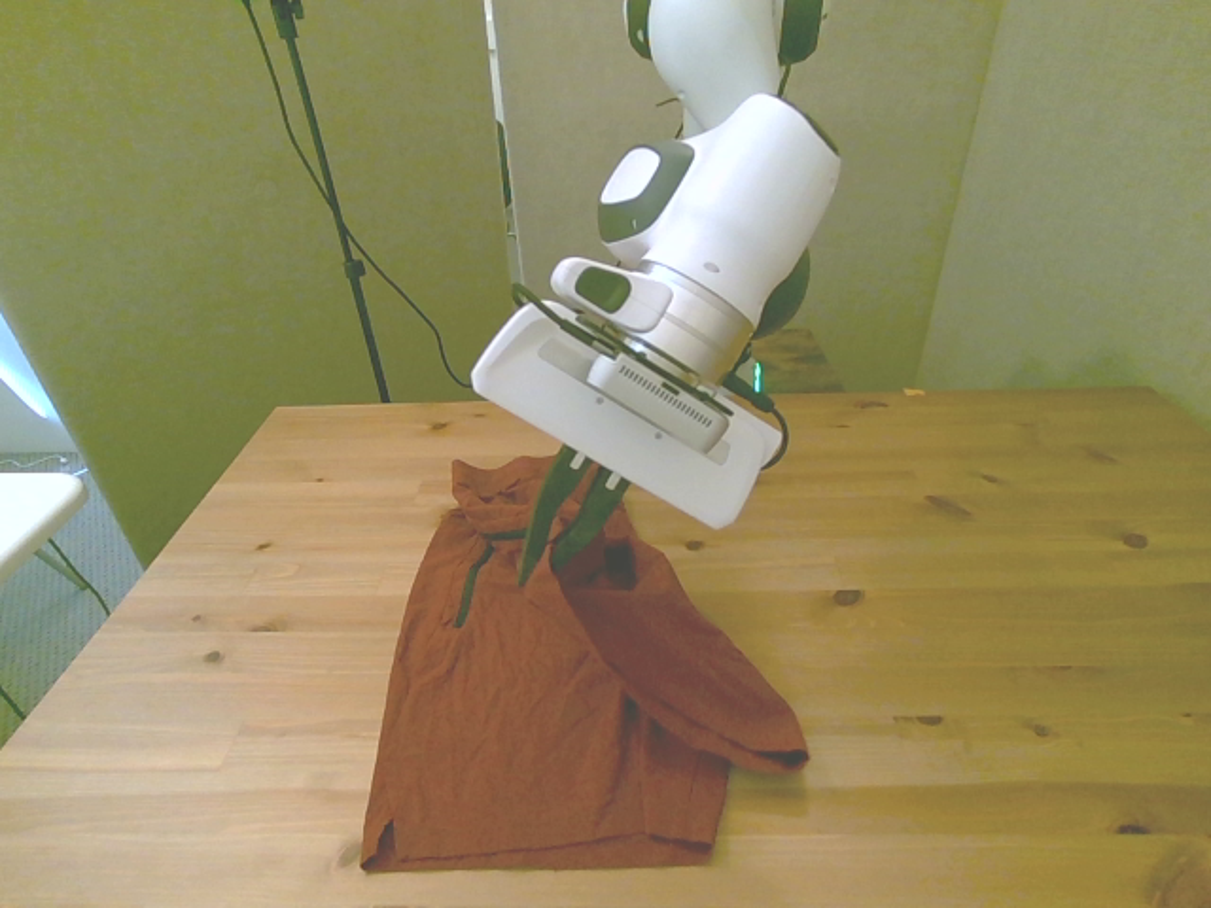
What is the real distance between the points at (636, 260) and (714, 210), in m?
0.100
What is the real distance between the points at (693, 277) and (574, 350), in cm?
8.6
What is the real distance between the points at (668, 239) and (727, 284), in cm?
5.0
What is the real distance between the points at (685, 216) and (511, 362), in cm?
14.1
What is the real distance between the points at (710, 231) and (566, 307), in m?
0.099
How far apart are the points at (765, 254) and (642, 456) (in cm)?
14.7
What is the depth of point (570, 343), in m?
0.466
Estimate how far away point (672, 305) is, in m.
0.446
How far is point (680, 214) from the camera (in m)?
0.464
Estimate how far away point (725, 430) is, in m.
0.489
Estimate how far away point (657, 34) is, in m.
0.640
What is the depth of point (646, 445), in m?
0.482
